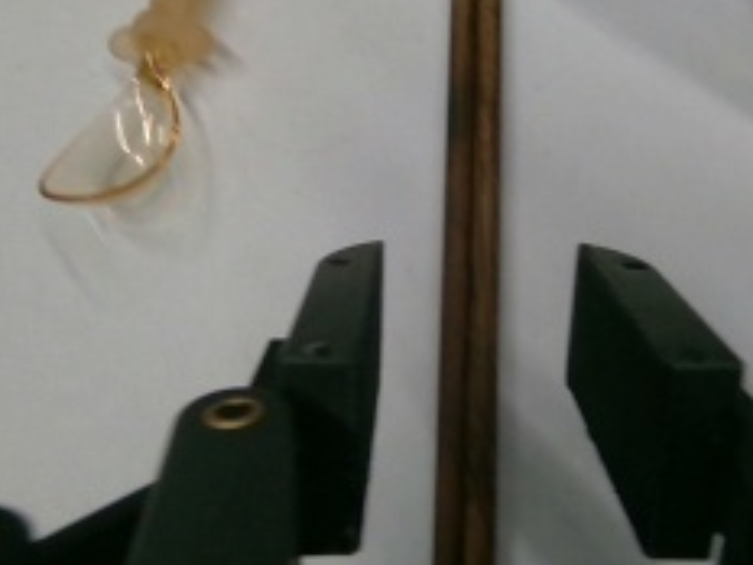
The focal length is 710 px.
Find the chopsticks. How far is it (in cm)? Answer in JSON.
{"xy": [469, 53], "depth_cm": 17.2}
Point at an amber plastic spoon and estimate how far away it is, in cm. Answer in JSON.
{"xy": [147, 115], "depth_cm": 17.0}
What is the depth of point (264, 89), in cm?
17.5
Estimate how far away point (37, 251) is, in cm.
16.0
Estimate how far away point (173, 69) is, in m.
0.18
